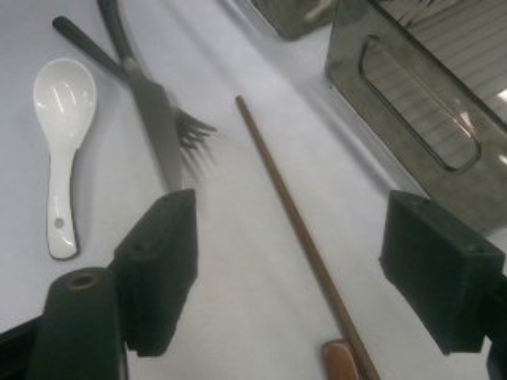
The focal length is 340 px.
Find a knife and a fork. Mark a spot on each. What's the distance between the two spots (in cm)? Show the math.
Knife: at (151, 98), depth ≈ 23.2 cm
Fork: at (194, 130), depth ≈ 23.0 cm
Difference in the image plane ≈ 3.7 cm
Depth difference = 23.2 - 23.0 = 0.2 cm
Straight-line distance = √(difference in the image plane² + depth difference²) = √(3.7² + 0.2²) = 3.7 cm
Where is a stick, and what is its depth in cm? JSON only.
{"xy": [344, 322], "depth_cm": 18.0}
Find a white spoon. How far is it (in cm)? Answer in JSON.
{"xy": [65, 89], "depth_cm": 23.0}
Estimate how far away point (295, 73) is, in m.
0.25
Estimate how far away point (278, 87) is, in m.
0.24
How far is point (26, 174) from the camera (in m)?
0.22
